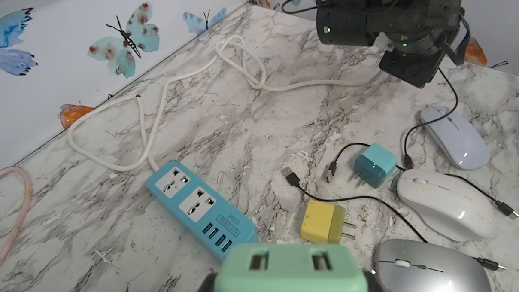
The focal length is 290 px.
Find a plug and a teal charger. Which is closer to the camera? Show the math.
Plug: pixel (322, 227), depth ≈ 32.7 cm
Teal charger: pixel (377, 163), depth ≈ 38.2 cm
Comparison: 32.7 < 38.2
Answer: plug
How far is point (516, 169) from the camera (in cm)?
40.1
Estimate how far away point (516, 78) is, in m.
0.529
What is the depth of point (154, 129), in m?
0.464
